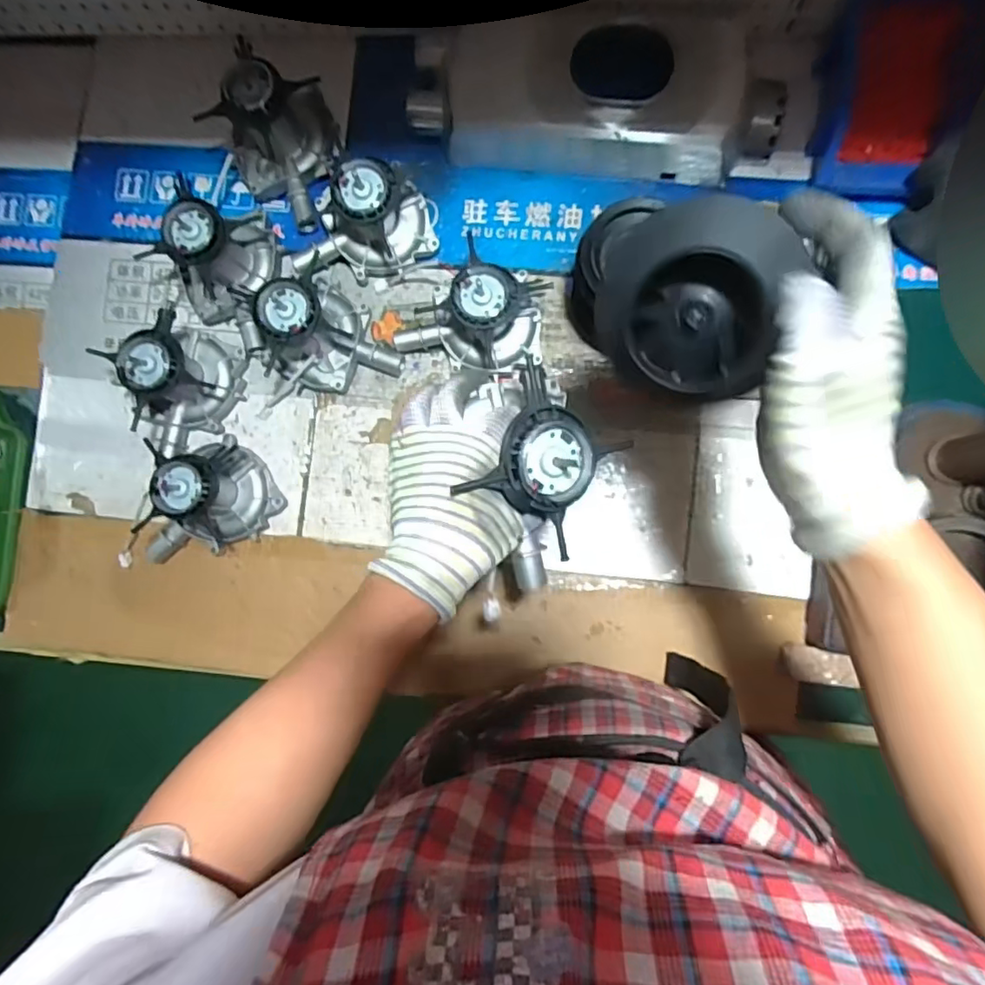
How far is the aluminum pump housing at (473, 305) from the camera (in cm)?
59.2
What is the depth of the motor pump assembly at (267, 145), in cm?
61.0
